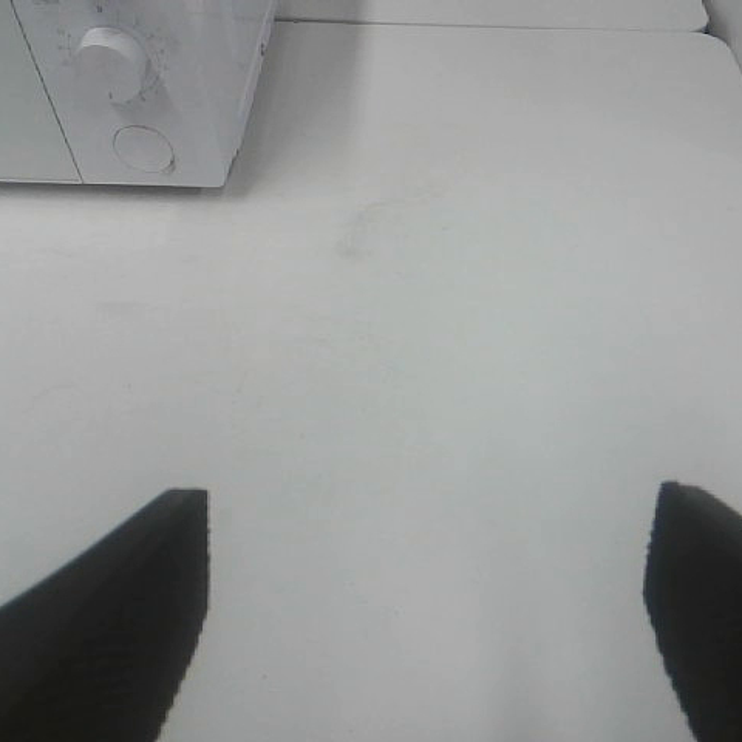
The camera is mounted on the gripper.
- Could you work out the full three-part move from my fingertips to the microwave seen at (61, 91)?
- left: 0.208m, up: 0.046m and forward: 0.382m
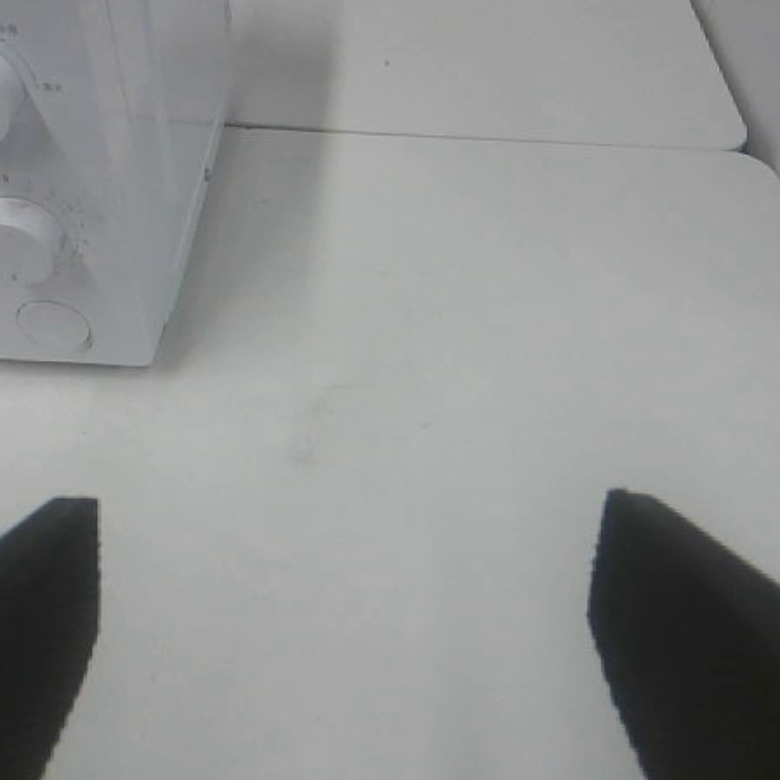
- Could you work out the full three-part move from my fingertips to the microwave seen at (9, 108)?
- left: 0.121m, up: 0.034m and forward: 0.234m
